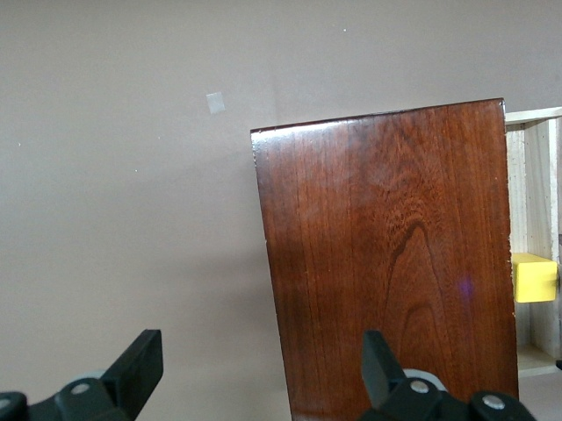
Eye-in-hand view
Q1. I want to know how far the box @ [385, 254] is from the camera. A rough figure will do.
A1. about 35 cm

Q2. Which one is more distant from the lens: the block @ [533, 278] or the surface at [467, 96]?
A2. the surface at [467, 96]

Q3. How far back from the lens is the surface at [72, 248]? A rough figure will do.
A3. about 55 cm

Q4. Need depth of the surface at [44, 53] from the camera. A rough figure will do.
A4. about 51 cm

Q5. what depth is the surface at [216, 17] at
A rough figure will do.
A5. about 51 cm

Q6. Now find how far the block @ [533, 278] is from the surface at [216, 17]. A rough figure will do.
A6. about 56 cm

